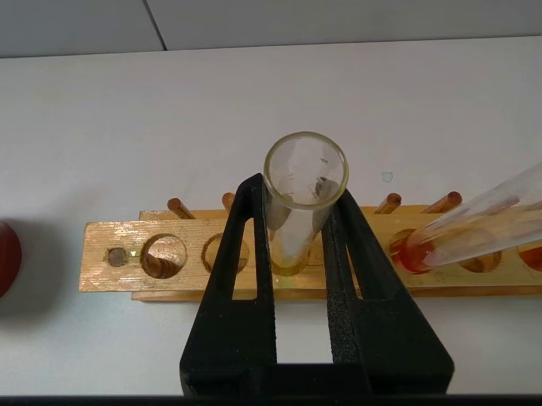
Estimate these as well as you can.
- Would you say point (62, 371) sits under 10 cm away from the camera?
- No.
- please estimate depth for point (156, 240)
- 18.5 cm.
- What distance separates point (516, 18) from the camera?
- 30.2 cm.
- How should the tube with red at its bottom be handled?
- Grip it gently and keep its open end up so that anything inside doesn't spill.
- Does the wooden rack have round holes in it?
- Yes, the wooden rack has a row of round holes.
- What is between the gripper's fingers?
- A clear tube with an open top is between the gripper's fingers.
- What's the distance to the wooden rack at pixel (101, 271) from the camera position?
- 17.5 cm.
